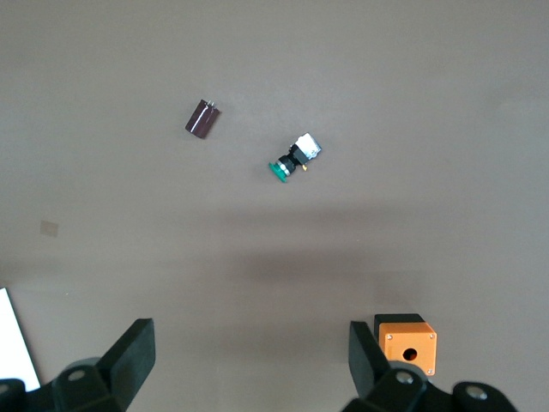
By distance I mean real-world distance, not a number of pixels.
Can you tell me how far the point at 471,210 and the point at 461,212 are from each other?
0.050ft

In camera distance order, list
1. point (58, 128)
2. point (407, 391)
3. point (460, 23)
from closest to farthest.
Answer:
point (407, 391) → point (460, 23) → point (58, 128)

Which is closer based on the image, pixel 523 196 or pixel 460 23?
pixel 460 23

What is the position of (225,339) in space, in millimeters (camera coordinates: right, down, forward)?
(-89, 227, 570)

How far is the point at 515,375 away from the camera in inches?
22.39

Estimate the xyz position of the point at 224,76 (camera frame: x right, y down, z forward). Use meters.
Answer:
(-0.080, -0.199, 0.504)

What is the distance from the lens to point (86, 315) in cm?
56.9

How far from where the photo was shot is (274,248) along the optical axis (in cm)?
54.3

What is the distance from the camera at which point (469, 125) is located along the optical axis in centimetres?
50.8

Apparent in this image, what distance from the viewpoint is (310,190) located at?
0.528 metres

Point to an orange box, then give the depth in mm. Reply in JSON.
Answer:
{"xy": [407, 342], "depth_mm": 500}

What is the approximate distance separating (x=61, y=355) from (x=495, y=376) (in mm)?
761

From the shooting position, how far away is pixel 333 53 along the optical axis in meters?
0.496

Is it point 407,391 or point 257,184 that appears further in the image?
point 257,184

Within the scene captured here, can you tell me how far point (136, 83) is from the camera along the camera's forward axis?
50.8 cm

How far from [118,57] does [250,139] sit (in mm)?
236

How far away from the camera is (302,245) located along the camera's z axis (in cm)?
54.2

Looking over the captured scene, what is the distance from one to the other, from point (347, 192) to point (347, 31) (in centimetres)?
24.2
